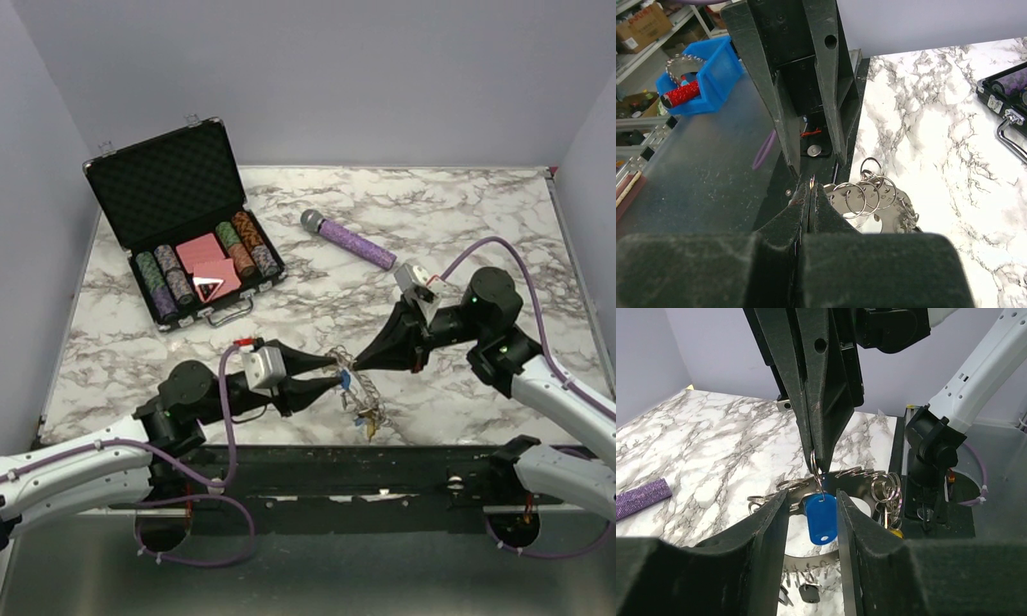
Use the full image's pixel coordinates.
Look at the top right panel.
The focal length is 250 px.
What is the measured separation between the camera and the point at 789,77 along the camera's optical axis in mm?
202

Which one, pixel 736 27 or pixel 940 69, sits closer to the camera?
pixel 736 27

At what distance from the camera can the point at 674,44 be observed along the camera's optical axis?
7.757 feet

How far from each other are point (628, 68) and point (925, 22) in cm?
198.9

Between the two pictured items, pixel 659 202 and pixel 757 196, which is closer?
pixel 757 196

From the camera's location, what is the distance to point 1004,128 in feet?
1.35

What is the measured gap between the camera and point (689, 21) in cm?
242.1

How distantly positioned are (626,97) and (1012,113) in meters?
2.46

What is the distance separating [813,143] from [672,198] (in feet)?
1.07

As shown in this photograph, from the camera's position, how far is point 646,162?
646mm

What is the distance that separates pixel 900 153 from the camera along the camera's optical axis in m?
0.46

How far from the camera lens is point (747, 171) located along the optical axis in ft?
1.73

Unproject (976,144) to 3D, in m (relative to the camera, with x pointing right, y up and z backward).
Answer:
(0.261, 0.019, -0.427)

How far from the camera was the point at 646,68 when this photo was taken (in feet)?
7.21

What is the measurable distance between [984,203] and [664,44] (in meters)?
2.88

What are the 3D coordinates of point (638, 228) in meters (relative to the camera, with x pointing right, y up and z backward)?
(-0.376, -0.150, -0.508)

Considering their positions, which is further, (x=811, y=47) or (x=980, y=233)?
(x=980, y=233)
